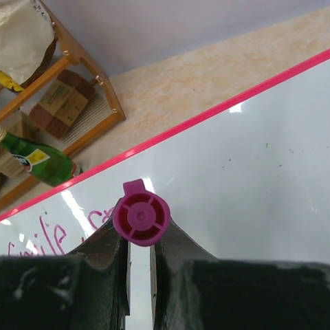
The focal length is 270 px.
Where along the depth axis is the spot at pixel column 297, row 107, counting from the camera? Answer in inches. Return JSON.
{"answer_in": 7.2}
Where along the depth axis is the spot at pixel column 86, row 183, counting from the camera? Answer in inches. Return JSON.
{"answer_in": 9.0}
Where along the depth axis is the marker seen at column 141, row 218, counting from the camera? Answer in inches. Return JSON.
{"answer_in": 3.4}
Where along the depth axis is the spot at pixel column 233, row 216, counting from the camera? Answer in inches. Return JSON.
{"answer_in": 8.0}
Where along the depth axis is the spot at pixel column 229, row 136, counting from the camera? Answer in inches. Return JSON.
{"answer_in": 7.7}
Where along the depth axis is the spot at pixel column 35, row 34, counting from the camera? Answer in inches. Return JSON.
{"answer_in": 18.4}
